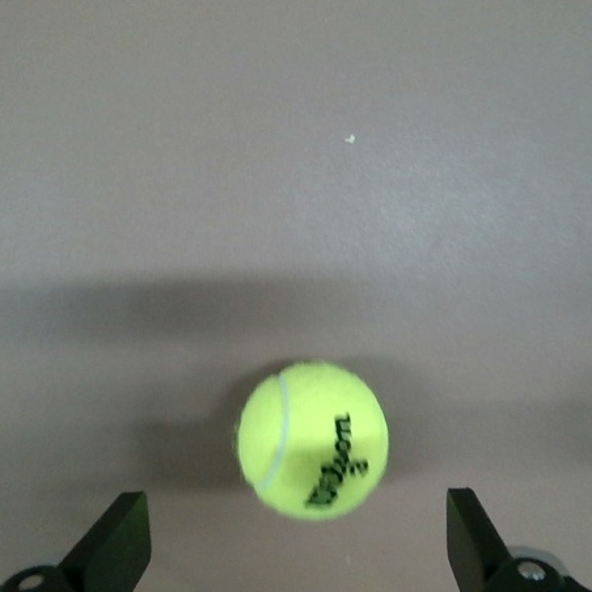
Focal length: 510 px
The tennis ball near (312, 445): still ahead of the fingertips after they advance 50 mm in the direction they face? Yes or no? no
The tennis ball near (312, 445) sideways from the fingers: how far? right by 4 mm
